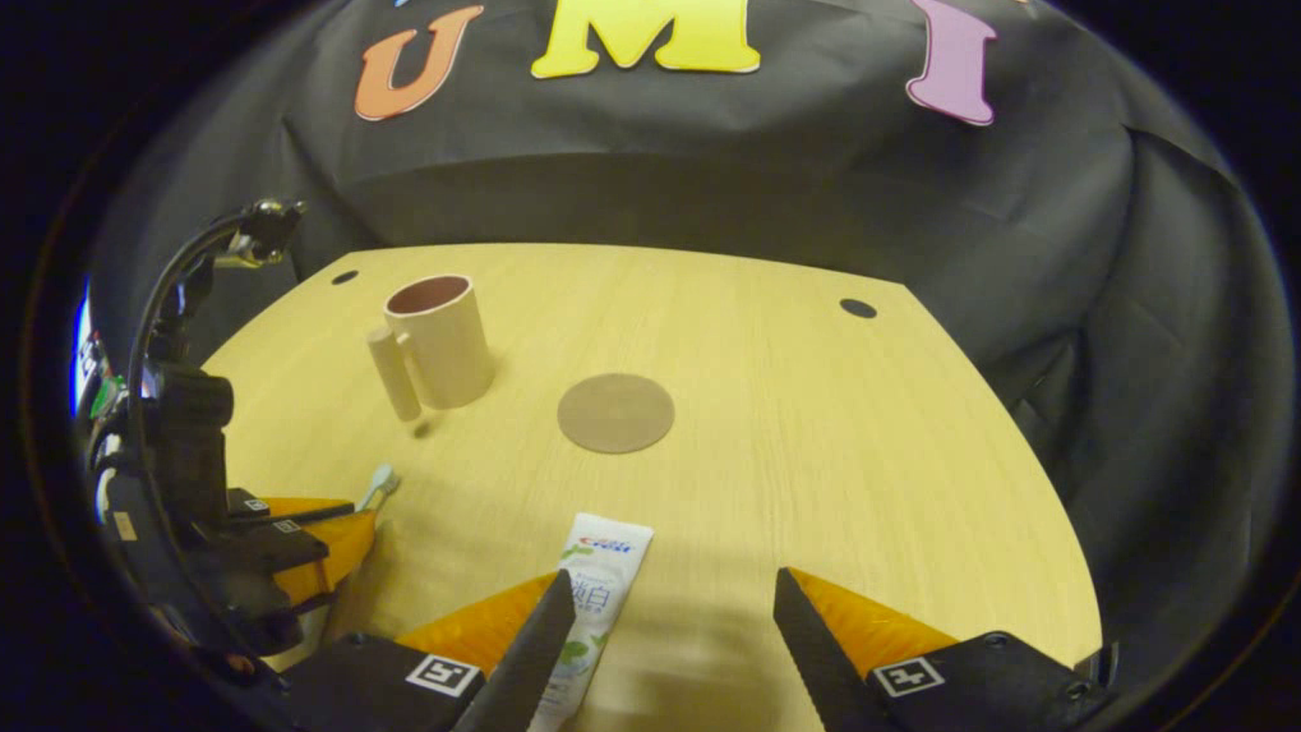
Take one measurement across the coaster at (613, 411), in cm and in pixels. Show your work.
Real span: about 9.5 cm
Edges: (557, 413), (673, 413)
Span in the image = 673 - 557 = 116 px
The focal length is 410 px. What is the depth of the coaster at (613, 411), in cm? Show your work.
Distance = focal length * real span / span in the image = 410 * 9.5 / 116 = 33.6 cm
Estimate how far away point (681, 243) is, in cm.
60.5
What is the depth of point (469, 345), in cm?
30.4
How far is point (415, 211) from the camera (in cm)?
55.6
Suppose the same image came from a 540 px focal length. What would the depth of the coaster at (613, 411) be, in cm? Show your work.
Distance = focal length * real span / span in the image = 540 * 9.5 / 116 = 44.2 cm
